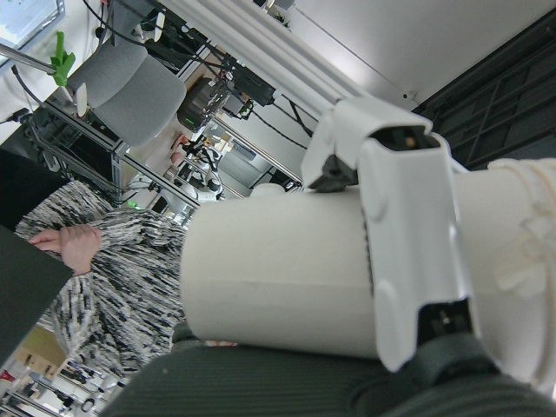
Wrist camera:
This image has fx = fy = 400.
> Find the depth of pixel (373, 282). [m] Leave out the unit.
0.089
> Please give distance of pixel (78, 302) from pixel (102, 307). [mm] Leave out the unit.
68
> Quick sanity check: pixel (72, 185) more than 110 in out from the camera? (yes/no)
No
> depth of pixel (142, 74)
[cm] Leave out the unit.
185.3
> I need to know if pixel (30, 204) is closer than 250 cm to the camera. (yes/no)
Yes
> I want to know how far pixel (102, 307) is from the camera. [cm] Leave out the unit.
109.5
